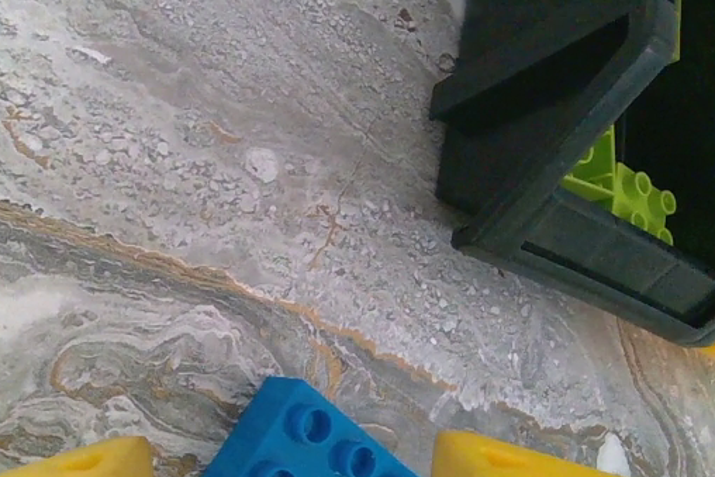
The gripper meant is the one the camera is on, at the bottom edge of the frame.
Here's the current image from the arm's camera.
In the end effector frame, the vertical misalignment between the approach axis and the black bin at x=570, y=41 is 6.1cm up.
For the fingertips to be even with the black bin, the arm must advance 8.3cm.
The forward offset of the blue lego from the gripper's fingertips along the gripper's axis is 2.8cm.
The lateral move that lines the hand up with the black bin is 7.2cm to the right.
